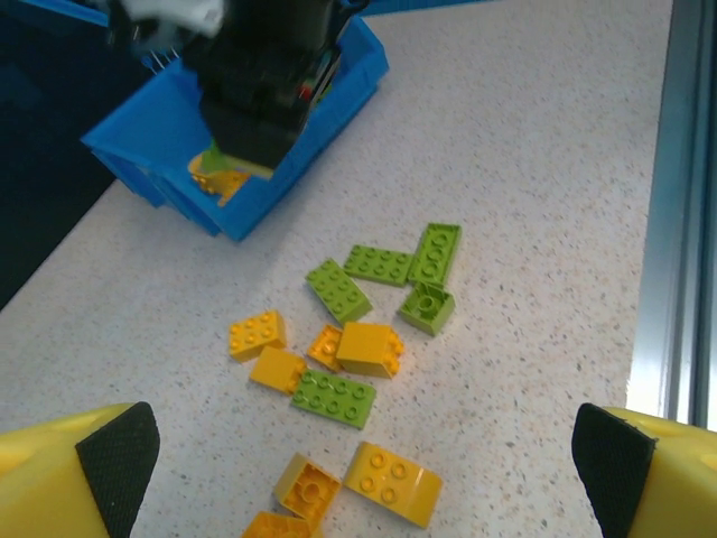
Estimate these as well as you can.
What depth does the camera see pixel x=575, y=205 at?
around 38.2 centimetres
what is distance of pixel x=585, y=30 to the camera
around 51.9 centimetres
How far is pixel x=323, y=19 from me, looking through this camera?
around 22.6 centimetres
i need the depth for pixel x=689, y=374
around 28.2 centimetres
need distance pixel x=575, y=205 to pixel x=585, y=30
around 28.1 centimetres
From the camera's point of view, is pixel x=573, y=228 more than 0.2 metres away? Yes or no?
yes
